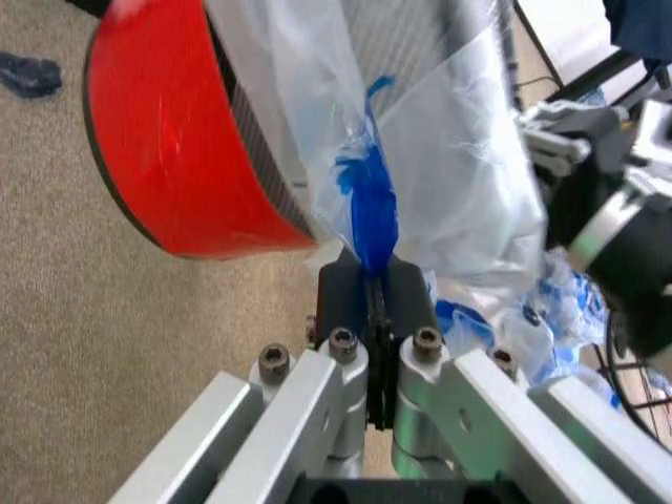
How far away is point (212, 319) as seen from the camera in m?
0.48

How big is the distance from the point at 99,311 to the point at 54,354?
5.2 centimetres

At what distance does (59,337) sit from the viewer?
0.35 metres

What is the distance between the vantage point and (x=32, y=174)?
373 millimetres

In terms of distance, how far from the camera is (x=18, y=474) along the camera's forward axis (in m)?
0.30

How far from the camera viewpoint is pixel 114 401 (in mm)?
370

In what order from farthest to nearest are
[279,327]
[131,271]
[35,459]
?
[279,327] > [131,271] > [35,459]

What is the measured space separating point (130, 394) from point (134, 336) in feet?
0.16

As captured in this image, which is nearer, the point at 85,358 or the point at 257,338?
the point at 85,358

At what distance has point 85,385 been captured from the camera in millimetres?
355

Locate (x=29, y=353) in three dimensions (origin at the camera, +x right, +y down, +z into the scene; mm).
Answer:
(-300, 72, 332)

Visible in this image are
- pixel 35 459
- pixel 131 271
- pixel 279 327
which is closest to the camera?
pixel 35 459

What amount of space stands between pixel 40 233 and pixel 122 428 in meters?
0.18

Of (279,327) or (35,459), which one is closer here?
(35,459)

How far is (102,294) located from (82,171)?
4.64 inches

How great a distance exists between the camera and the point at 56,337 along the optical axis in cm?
34.9

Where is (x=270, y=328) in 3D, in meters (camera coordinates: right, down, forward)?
(-0.100, 0.086, 0.541)

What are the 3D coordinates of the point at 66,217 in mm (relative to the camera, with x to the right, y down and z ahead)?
(-305, -33, 384)

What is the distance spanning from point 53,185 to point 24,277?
8.7 cm

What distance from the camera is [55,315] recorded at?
1.159 feet

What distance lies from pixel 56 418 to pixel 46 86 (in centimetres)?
29.1

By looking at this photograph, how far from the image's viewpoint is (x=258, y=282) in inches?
21.67

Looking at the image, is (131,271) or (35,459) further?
(131,271)
